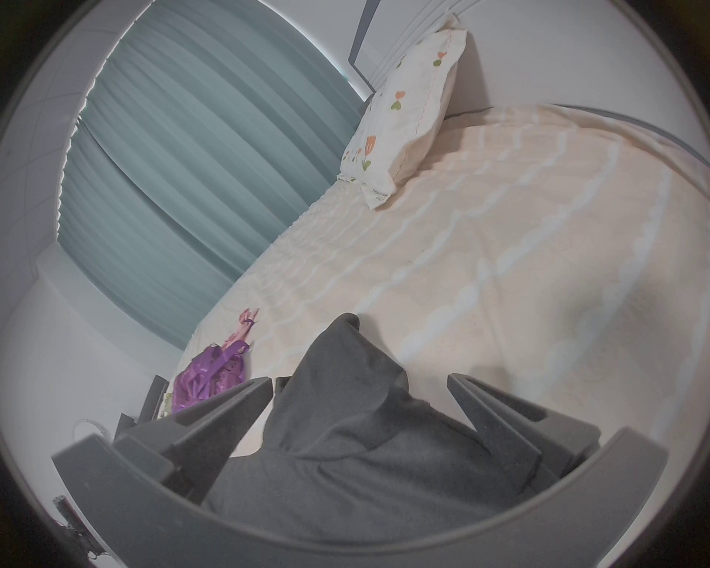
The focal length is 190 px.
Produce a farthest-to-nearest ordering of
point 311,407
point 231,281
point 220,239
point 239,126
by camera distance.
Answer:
point 231,281 > point 220,239 > point 239,126 > point 311,407

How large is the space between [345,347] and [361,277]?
0.365 ft

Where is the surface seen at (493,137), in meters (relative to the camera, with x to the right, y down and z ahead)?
(0.247, -0.261, 0.240)

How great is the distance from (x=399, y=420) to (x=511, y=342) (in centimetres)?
8.7

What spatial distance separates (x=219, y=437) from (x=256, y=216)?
1.52m

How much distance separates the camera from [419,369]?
0.13 m

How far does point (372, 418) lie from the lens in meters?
0.11

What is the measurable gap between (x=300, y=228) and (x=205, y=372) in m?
0.63

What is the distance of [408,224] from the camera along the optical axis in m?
0.26

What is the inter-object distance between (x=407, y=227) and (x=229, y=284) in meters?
1.78

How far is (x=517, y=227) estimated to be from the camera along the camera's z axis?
5.47 inches

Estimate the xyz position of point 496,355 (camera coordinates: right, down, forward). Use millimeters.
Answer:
(90, 45, 100)

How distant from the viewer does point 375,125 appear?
1.145 feet

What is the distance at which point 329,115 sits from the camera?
0.99 meters

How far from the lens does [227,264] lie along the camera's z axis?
57.65 inches

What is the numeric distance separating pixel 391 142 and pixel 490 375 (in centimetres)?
38.6

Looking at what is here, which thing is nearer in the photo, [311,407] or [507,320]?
[507,320]

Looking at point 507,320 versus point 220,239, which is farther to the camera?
point 220,239

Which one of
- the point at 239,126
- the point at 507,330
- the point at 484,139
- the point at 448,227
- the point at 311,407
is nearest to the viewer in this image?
the point at 507,330

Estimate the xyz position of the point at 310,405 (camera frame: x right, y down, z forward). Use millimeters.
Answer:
(-38, 105, 148)

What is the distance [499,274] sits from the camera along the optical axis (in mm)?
129

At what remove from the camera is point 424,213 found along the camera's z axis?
24.7cm

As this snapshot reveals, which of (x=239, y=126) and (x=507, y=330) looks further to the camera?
(x=239, y=126)
